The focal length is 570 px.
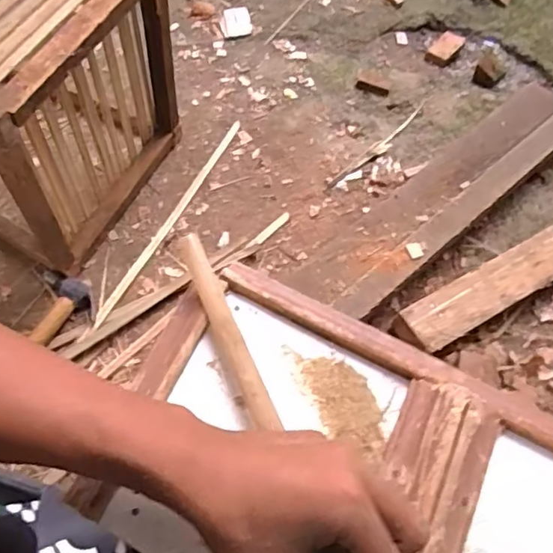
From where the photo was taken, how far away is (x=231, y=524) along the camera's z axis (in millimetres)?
293

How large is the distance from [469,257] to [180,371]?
0.54 meters

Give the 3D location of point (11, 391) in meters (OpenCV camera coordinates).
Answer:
(-0.143, 0.062, 0.293)

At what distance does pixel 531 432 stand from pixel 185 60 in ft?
2.54

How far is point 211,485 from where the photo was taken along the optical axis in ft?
0.97

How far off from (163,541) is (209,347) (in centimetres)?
12.4

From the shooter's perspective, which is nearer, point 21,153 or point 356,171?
point 21,153

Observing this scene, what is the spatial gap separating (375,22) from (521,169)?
0.42 metres

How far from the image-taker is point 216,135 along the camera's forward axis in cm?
87.2

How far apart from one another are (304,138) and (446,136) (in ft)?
0.72

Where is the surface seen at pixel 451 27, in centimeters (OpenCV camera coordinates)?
(31.4, -46.0, 106.6)

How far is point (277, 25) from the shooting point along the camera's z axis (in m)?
1.00

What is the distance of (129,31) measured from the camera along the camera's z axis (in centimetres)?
66.5

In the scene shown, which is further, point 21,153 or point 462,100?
point 462,100

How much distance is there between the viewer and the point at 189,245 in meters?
0.42

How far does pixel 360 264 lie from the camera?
732mm

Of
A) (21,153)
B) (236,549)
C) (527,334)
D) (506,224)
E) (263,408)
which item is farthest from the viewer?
(506,224)

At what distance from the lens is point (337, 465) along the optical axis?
30.4 cm

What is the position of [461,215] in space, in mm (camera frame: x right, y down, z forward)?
(231, -82, 767)

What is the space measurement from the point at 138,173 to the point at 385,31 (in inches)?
21.99

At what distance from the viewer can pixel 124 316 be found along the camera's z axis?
0.71 m

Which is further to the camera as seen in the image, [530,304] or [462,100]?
[462,100]

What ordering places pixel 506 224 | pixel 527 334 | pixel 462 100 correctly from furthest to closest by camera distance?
1. pixel 462 100
2. pixel 506 224
3. pixel 527 334
